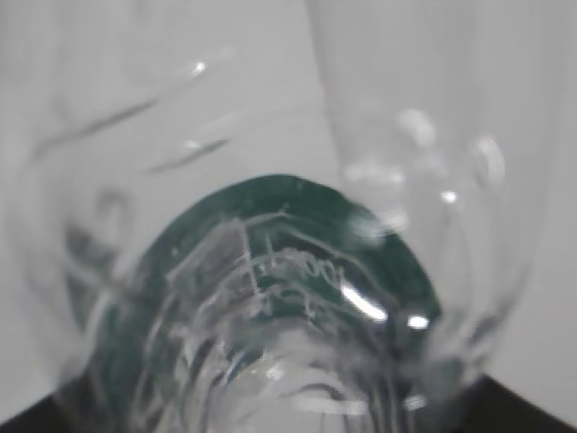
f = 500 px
[request] Camera-to-spot at (546, 361) range in cm?
[reply] Along the camera's viewing axis, the spot at (546, 361) is 36.0 cm out.
[request] Who is nearer to the camera, the spot at (467, 93) or the spot at (31, 117)?
[reply] Depth-wise, of the spot at (467, 93) and the spot at (31, 117), the nearer is the spot at (31, 117).
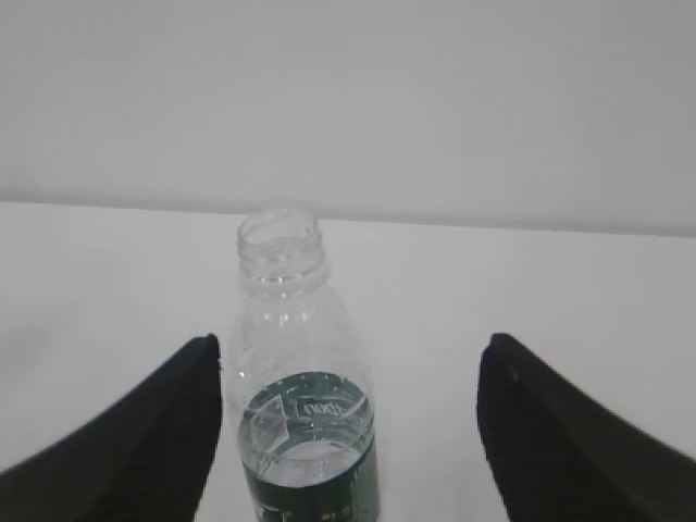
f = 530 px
[request] Camera-to-bottle located at (306, 413) range in cm?
[reply] Along the camera's viewing axis, the bottle located at (306, 413) is 20.0 cm out.
[request] Who is nearer to the camera, the spot at (280, 408) or the spot at (370, 504)?
[reply] Depth-wise, of the spot at (280, 408) and the spot at (370, 504), the nearer is the spot at (280, 408).
